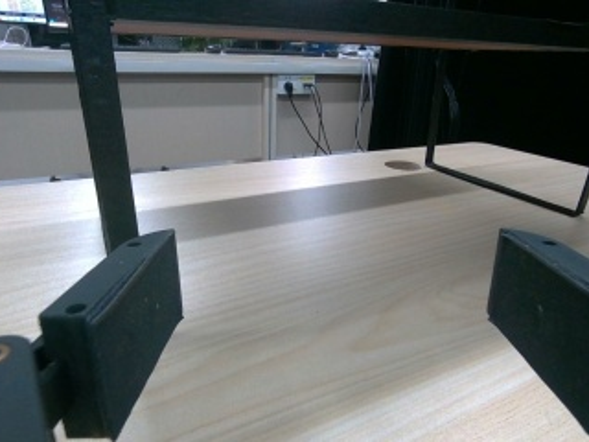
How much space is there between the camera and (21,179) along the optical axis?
129.9cm

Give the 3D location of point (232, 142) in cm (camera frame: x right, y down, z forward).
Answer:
(-23.8, -30.2, 155.4)

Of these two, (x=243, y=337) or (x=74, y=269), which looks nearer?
(x=243, y=337)

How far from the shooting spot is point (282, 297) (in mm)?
219

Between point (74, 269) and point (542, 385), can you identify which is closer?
point (542, 385)

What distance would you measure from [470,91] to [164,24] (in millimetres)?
1350

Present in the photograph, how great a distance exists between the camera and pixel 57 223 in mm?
310

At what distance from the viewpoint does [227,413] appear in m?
0.15

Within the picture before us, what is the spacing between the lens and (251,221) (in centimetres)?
31.7

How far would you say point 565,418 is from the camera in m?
0.14

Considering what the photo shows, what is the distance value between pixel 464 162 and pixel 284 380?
41.5 centimetres

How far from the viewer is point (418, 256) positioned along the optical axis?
10.35 inches

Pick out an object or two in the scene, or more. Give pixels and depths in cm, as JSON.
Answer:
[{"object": "shelf leg", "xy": [102, 120], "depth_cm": 14.7}]

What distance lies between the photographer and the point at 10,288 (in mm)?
227

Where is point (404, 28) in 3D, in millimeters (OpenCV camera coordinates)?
(52, -91, 188)

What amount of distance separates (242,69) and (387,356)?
141.2 centimetres

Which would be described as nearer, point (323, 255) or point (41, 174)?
point (323, 255)

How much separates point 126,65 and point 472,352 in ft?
4.50
